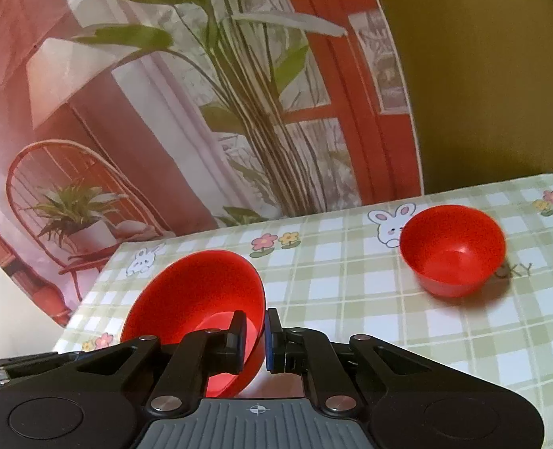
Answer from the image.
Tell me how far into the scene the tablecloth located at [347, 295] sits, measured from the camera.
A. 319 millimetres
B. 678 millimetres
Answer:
A.
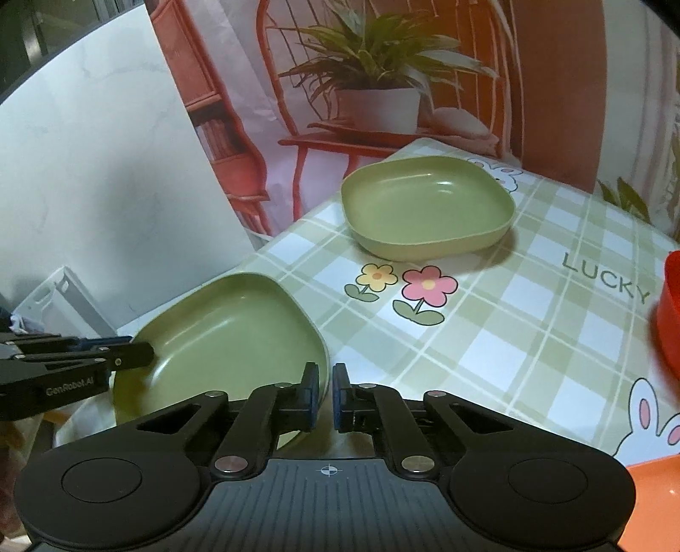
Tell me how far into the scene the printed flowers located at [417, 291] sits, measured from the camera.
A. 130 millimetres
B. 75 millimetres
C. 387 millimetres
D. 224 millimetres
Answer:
D.
